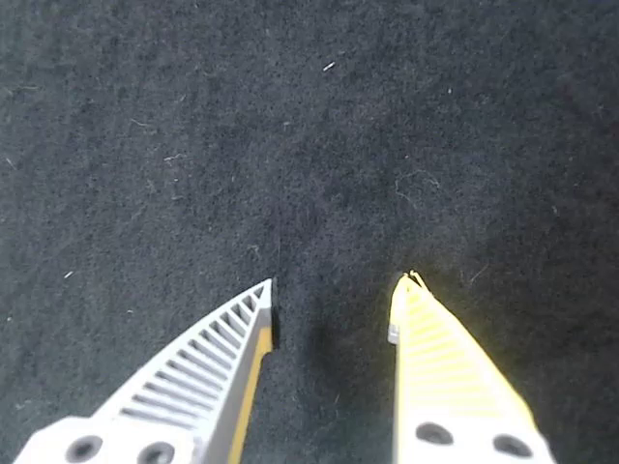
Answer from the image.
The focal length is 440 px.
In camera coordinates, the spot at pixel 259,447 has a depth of 0.14 m.
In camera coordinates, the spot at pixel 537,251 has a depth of 0.13 m.
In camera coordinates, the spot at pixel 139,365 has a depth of 0.15 m.
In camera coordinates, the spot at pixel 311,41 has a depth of 0.15 m.
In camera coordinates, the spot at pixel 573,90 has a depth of 0.13 m.
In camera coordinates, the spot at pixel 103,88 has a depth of 0.17 m.
